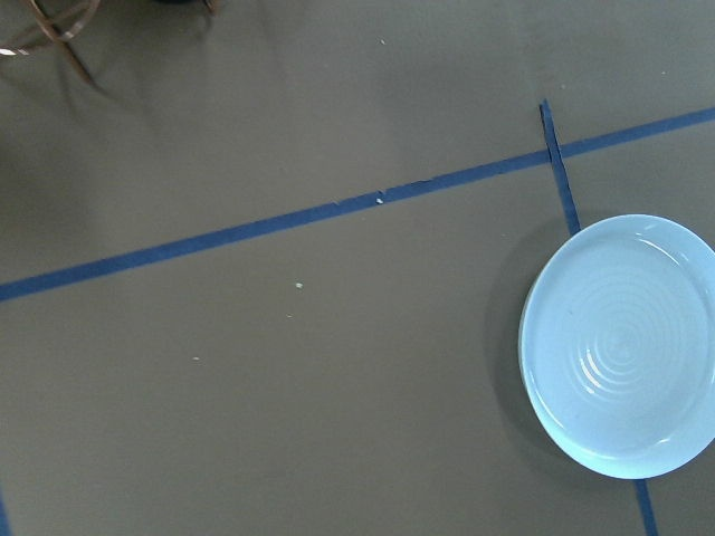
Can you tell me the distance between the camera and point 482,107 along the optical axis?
13.73 inches

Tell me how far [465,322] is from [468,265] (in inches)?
1.49

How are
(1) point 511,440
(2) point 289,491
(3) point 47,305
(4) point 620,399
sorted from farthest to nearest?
(4) point 620,399, (1) point 511,440, (2) point 289,491, (3) point 47,305

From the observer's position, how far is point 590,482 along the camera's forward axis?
1.204ft

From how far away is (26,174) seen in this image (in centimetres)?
28.9

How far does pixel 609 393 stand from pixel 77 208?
370mm

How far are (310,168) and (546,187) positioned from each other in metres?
0.17

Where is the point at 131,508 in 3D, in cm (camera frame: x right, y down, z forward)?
(-13.0, 13.7, 29.7)

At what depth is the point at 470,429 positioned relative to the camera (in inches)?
13.51

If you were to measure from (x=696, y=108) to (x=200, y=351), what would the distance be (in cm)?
39.8

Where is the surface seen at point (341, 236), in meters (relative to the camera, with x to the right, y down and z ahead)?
(-0.010, -0.021, 0.325)

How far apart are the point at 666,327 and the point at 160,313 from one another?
35.3 centimetres

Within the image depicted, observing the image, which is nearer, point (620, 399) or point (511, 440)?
point (511, 440)

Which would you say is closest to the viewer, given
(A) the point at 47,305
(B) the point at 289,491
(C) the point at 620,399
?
(A) the point at 47,305

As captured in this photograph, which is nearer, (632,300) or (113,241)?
(113,241)

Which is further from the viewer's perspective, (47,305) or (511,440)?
(511,440)

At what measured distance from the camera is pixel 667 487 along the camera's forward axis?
0.39 meters

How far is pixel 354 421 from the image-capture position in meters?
0.33

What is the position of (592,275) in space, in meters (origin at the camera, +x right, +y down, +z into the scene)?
(0.167, 0.004, 0.369)

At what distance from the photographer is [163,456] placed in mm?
301

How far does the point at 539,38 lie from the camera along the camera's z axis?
360 millimetres

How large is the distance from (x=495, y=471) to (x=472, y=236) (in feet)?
0.52

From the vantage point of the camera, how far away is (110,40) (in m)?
0.30
